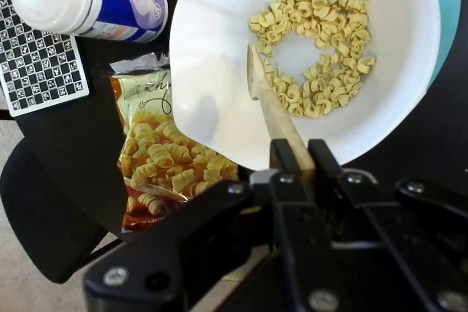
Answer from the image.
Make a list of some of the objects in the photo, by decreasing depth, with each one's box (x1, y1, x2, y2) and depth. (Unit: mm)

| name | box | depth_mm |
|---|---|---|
| pasta piece | [137, 193, 162, 215] | 607 |
| pasta piece | [171, 169, 195, 192] | 605 |
| pasta piece | [203, 169, 222, 183] | 598 |
| pasta bag | [111, 54, 238, 232] | 596 |
| pasta piece | [131, 163, 158, 189] | 592 |
| pasta piece | [148, 144, 175, 169] | 584 |
| pasta piece | [164, 143, 193, 164] | 581 |
| pasta piece | [119, 154, 133, 178] | 580 |
| pasta piece | [156, 120, 190, 146] | 579 |
| pasta piece | [133, 123, 156, 150] | 572 |
| pasta piece | [287, 103, 304, 117] | 522 |

